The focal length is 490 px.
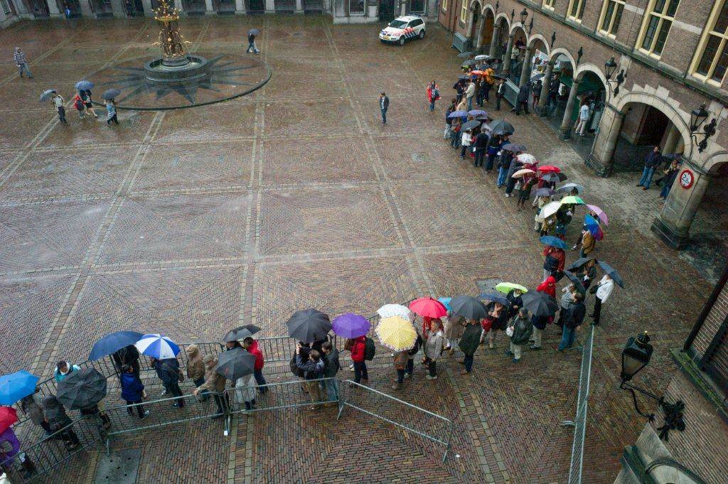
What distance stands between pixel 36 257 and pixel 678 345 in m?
16.4

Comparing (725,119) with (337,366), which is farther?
(725,119)

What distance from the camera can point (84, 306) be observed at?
11961mm

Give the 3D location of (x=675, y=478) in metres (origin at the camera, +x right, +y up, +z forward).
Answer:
(3.86, -2.94, 6.05)

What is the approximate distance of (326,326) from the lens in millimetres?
9086

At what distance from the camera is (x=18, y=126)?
69.0 ft

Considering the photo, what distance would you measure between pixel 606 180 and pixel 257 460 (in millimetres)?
14958

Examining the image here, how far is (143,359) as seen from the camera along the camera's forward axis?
35.1 feet

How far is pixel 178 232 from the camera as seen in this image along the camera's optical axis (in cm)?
1463

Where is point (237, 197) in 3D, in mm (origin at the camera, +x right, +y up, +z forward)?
(-4246, 1475, 16328)

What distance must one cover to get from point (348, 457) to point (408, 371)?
2.17 m

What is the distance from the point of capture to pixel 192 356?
29.4ft

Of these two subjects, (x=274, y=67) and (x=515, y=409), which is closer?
(x=515, y=409)

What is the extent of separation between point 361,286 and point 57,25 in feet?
124

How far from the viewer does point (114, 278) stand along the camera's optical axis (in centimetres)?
1288

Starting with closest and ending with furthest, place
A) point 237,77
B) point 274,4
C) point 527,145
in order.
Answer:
point 527,145 < point 237,77 < point 274,4

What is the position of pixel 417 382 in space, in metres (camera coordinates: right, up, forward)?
(1.10, -2.90, 10.04)

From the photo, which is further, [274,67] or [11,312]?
[274,67]

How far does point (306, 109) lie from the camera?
23062 mm

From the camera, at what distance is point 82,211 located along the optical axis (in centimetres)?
1558

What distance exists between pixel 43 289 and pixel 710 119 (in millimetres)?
17801

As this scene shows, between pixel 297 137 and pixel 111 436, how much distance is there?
46.4 ft

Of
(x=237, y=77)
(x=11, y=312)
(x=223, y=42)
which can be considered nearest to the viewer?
(x=11, y=312)
